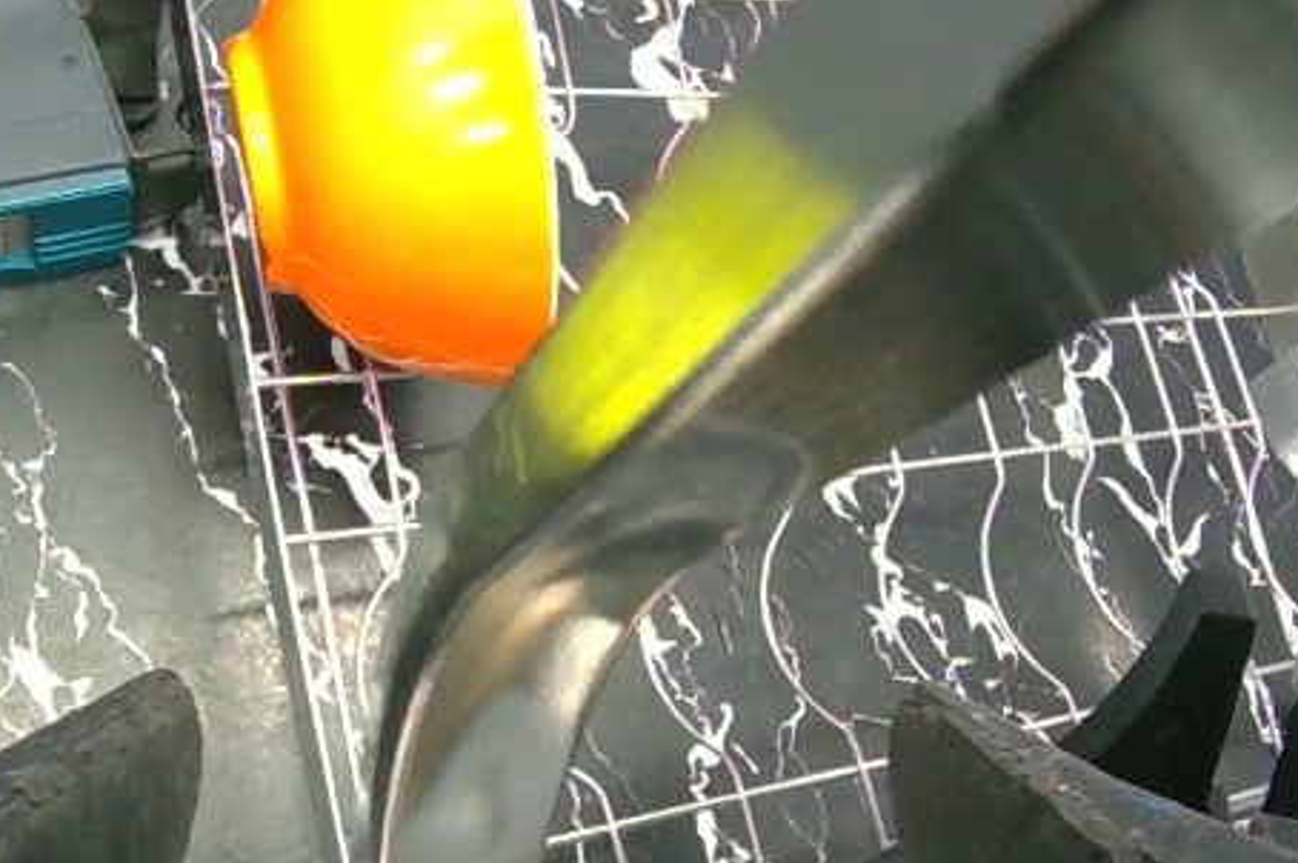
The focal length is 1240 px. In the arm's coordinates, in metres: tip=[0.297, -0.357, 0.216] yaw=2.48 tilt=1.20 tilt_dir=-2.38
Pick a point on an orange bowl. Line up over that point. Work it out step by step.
Orange bowl: at (384, 58)
Going straight down, the gripper lands at: (279, 830)
Offset right in the image ≈ -0.010 m, ignoring height (the point only appears right of the landing spot because of the viewpoint)
Offset up in the image ≈ 0.140 m
Image right, in the arm's axes = (cos(yaw), sin(yaw)) = (cos(2.48), sin(2.48)) = (-0.789, 0.614)
Image up, in the arm's axes = (-sin(yaw), cos(yaw)) = (-0.614, -0.789)
Move = offset right × image right + offset up × image up = -0.010 × (-0.789, 0.614) + 0.140 × (-0.614, -0.789) = (-0.078, -0.117) m
New position = tip + move = (0.297, -0.357) + (-0.078, -0.117) = (0.219, -0.474) m
Length of the move = √((-0.078)² + (-0.117)²) = 0.141 m
Already lined up (within 0.02 m)? 0.141 ≥ 0.02, so no
